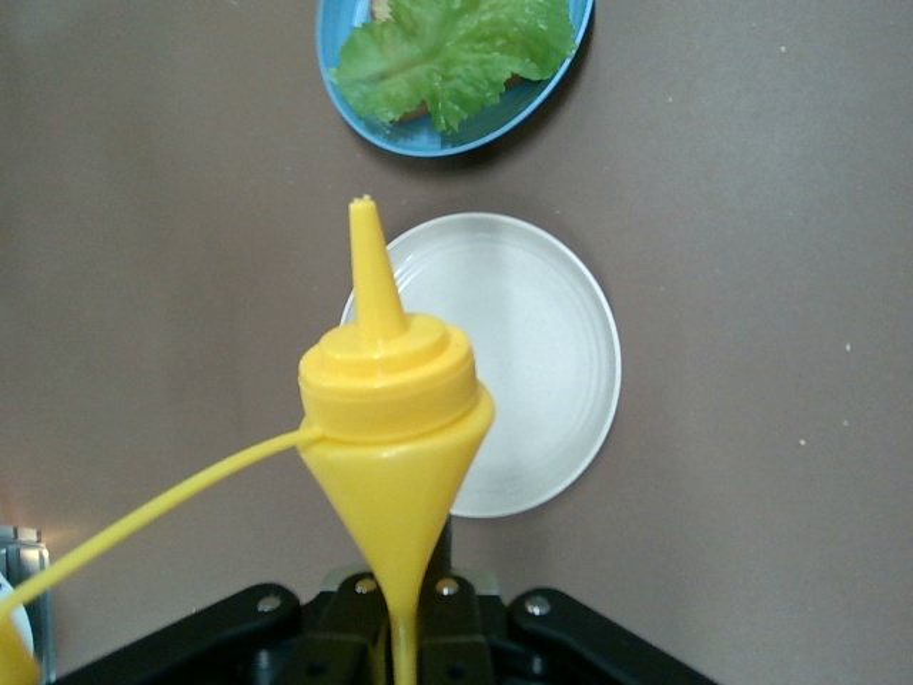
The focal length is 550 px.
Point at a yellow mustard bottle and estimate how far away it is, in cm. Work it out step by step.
Position in the image: (394, 398)
Opposite edges: (306, 418), (468, 465)
Size in pixels = √((468 − 306)² + (465 − 418)²) = 169 px
Physical size ≈ 3.6 cm
Depth = focal length × physical size / size in pixels = 550 × 3.6 / 169 = 11.7 cm
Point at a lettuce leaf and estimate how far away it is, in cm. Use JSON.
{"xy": [445, 56], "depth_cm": 33.9}
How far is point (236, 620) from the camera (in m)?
0.104
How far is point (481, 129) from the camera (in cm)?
35.3
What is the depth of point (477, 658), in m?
0.089
